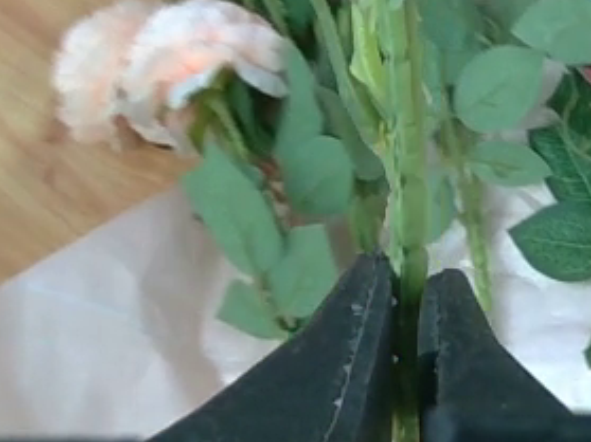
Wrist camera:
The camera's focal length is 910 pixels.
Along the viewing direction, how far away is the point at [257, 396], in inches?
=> 3.6 inches
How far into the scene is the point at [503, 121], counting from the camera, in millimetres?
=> 351 millimetres
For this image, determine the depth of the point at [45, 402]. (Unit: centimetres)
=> 35.5 centimetres
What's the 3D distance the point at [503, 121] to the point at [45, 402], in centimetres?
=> 20.1 centimetres
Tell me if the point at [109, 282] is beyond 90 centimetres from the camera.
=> no
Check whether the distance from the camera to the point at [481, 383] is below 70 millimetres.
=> no
